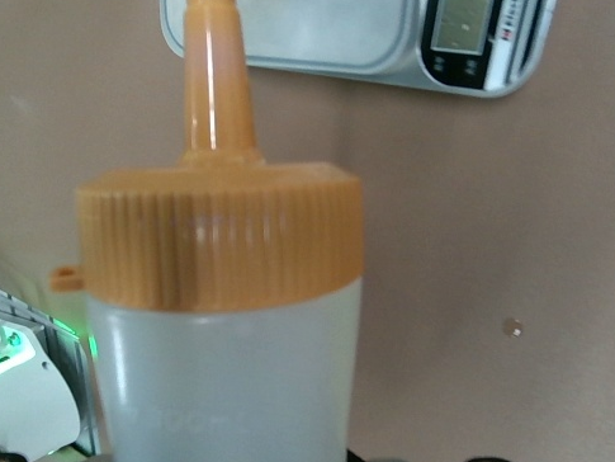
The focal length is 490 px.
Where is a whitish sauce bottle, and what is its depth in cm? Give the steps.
Position in the image: (223, 386)
Edge pixels: (80, 247), (363, 247)
Apparent size = 363 - 80 = 283 px
Actual size ≈ 5.1 cm
Distance = focal length × actual size / apparent size = 490 × 5.1 / 283 = 8.8 cm
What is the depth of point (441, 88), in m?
0.23
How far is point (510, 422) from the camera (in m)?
0.29
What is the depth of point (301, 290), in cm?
8.1
